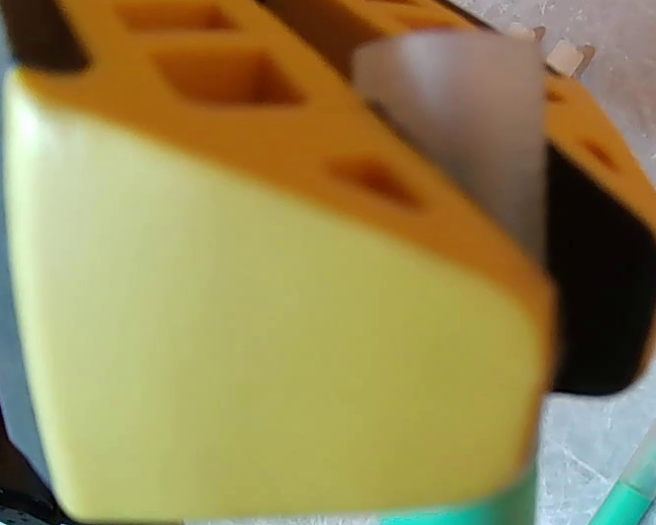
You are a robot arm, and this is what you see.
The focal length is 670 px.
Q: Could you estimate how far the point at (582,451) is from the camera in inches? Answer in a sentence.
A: That's 9.1 inches.
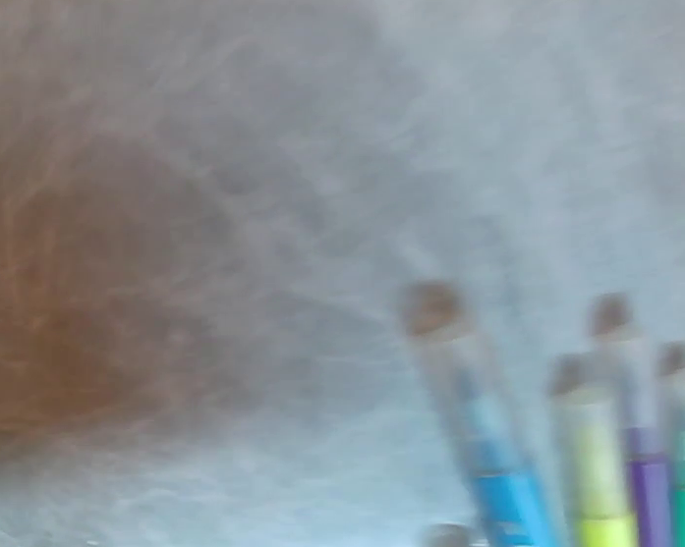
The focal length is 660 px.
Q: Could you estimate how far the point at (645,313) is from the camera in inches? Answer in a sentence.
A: That's 6.9 inches.
